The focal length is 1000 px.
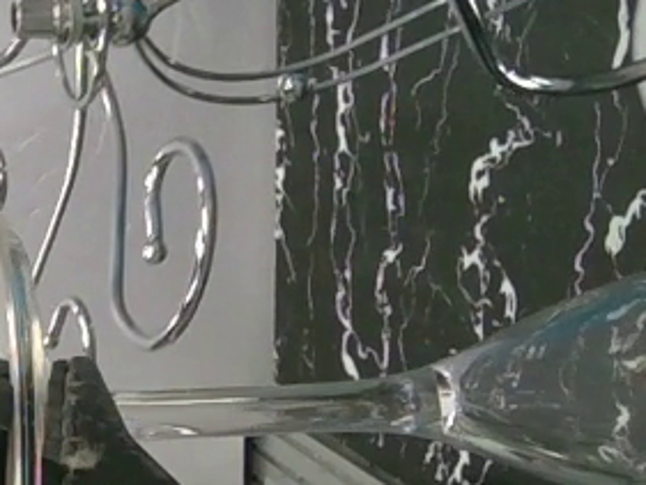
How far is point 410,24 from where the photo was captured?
2.250ft

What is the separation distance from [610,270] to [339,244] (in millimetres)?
254

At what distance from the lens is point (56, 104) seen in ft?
2.50

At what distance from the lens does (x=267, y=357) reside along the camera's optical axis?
89.6cm

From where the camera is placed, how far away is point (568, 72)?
1.902 ft

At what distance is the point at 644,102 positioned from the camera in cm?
51.4

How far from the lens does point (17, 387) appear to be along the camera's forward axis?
124mm

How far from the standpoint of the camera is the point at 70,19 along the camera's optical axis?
0.29m

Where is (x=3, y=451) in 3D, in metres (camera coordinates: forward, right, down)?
(0.101, -0.034, 0.022)

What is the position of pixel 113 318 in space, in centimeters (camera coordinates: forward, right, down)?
(81.9, -17.5, 6.4)

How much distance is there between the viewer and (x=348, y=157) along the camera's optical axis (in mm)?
759

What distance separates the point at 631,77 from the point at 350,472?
0.43 m

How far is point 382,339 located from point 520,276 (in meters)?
0.15

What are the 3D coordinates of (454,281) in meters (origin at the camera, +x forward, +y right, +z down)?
(0.671, 0.078, 0.025)

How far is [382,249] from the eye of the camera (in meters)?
0.73
